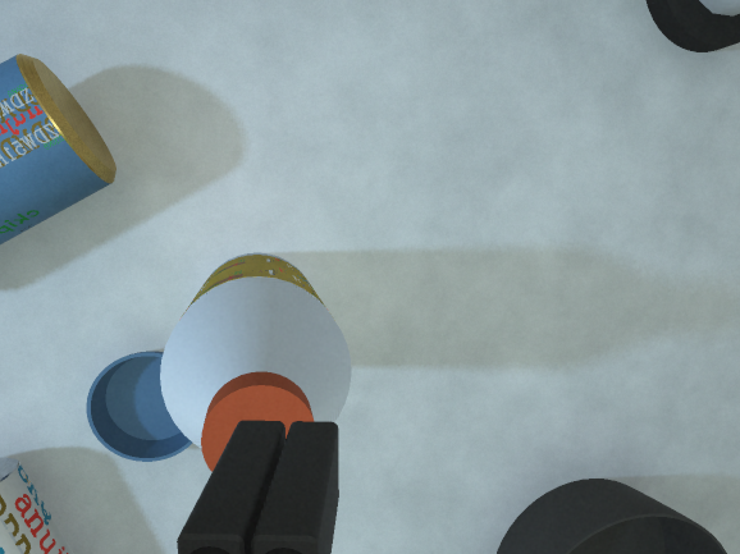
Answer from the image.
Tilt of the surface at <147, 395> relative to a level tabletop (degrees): 0
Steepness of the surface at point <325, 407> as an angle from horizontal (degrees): 62
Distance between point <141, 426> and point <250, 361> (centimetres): 20.1
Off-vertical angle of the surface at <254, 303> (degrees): 28
